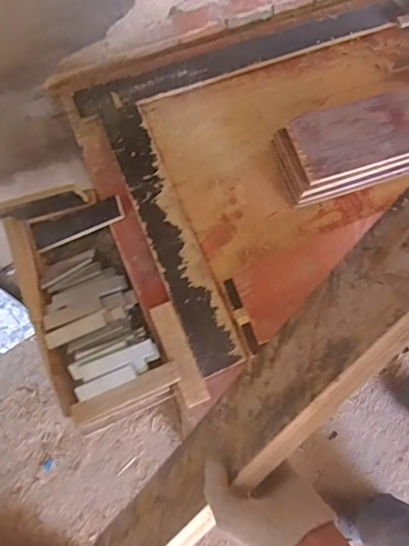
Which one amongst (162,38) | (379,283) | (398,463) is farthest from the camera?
(398,463)

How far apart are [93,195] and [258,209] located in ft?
1.07

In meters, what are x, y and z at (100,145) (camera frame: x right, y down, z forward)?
(-0.201, -0.258, 0.988)

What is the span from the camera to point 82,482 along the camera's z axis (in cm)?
144.8

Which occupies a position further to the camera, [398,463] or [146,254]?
[398,463]

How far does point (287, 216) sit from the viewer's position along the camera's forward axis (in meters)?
0.92

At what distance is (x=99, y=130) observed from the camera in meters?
1.00

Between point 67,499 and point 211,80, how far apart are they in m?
1.23

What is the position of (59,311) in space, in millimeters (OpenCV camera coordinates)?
(-254, 71, 902)

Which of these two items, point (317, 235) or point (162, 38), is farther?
point (162, 38)

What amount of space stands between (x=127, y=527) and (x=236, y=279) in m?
0.43

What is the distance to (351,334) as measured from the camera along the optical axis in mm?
405

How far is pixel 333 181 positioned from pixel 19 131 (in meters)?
0.72

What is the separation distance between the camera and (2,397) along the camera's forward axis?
156.5 cm

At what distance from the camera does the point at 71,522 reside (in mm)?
1406

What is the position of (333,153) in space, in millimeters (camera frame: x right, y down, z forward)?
(257, -235, 878)

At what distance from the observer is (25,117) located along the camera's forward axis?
1.10 m

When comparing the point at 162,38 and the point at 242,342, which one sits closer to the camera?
the point at 242,342

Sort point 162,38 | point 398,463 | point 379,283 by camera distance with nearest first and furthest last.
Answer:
point 379,283
point 162,38
point 398,463

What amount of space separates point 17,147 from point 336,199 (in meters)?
0.75

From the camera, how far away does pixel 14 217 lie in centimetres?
97.1

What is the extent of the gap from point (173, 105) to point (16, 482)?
1.18 metres

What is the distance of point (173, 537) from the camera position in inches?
21.37
